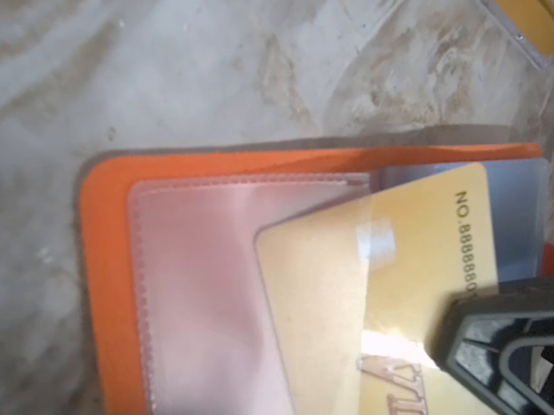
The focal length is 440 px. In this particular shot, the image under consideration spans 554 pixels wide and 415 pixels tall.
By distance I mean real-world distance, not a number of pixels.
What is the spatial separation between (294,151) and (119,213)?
0.135ft

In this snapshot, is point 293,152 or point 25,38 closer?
point 25,38

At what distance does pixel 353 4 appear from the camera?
112 millimetres

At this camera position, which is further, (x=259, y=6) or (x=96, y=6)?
(x=259, y=6)

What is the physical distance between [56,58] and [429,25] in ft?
0.327

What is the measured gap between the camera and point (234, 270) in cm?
9.1

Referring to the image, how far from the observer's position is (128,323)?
0.257ft

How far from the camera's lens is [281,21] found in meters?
0.099

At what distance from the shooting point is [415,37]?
0.419ft

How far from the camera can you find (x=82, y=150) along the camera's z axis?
2.94 inches

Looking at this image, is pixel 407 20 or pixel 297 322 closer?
pixel 297 322

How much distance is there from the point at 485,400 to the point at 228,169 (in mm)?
81

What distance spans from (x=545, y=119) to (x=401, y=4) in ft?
0.291

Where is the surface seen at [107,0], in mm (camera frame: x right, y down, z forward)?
(-29, -32, 77)

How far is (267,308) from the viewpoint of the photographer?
0.312 ft

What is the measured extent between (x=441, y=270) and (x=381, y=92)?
45 mm

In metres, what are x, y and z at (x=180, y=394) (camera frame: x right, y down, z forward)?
(-0.020, 0.035, 0.084)

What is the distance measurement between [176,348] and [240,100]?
1.93 inches

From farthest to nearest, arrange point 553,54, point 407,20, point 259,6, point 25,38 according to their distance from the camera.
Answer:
point 553,54
point 407,20
point 259,6
point 25,38

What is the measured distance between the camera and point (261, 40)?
0.316ft

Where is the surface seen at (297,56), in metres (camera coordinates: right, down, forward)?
(0.004, -0.030, 0.103)

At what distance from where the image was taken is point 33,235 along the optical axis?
2.75 inches

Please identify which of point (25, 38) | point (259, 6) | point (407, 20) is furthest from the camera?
point (407, 20)
